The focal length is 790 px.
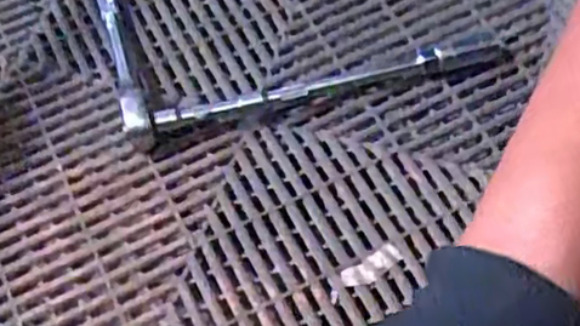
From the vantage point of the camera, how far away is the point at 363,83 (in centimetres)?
59.6

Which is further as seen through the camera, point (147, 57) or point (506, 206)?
point (147, 57)

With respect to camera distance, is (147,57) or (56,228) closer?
(56,228)

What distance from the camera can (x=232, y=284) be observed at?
0.527 meters

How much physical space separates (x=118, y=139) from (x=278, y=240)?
14.7cm

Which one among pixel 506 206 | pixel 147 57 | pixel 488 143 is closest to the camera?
pixel 506 206

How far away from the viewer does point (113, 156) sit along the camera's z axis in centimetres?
58.5

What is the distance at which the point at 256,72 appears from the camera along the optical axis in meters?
0.622

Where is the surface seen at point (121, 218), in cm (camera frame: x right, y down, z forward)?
(-11.8, 3.9, 55.5)

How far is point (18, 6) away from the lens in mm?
662

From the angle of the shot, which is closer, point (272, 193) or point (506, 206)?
point (506, 206)

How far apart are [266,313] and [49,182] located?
7.41 inches

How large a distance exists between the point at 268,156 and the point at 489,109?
169 millimetres

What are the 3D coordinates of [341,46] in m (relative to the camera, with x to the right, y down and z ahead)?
(0.041, -0.093, 0.624)

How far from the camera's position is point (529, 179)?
0.291m

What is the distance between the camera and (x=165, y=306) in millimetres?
519

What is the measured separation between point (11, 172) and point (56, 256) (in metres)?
0.082

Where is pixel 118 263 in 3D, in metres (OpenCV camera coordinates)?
(-0.116, 0.068, 0.538)

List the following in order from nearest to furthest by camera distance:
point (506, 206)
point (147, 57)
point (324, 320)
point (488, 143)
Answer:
point (506, 206) → point (324, 320) → point (488, 143) → point (147, 57)

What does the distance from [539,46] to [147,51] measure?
0.309m

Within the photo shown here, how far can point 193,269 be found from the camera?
0.531 meters

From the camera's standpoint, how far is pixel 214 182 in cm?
56.8

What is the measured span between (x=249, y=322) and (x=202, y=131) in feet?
0.496
